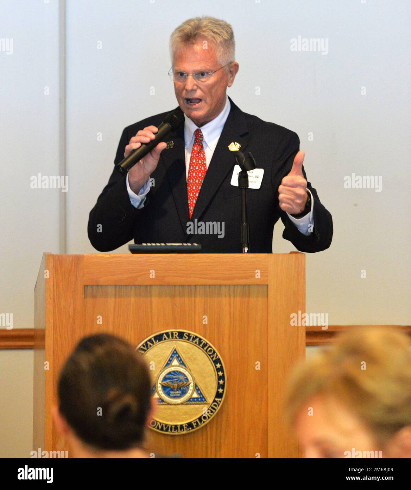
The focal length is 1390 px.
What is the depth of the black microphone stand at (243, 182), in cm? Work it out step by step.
Edge pixels: (241, 151), (247, 253)
Actual size ≈ 32.1 cm
Apparent size = √((247 − 241)² + (253 − 151)²) = 102 px
Depth = focal length × actual size / apparent size = 1390 × 32.1 / 102 = 437.4 cm
